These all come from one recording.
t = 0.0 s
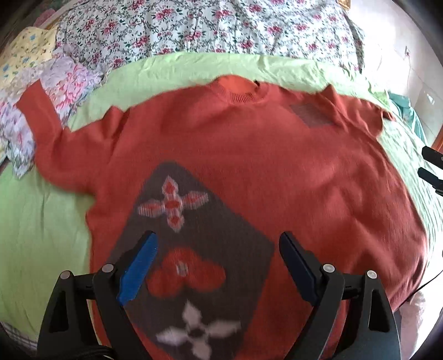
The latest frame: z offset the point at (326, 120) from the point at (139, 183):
10.7cm
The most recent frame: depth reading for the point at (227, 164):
21.8cm
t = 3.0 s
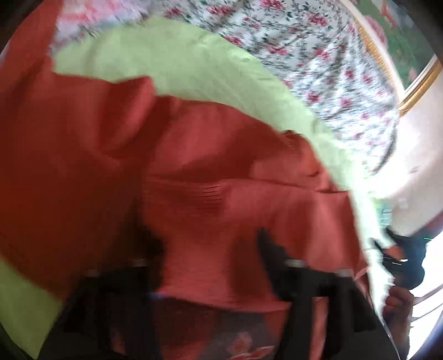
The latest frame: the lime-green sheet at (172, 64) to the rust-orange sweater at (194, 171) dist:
20.6cm
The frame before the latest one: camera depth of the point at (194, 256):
15.8cm
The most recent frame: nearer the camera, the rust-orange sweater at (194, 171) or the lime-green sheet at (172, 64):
The rust-orange sweater
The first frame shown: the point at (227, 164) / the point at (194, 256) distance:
12.0cm
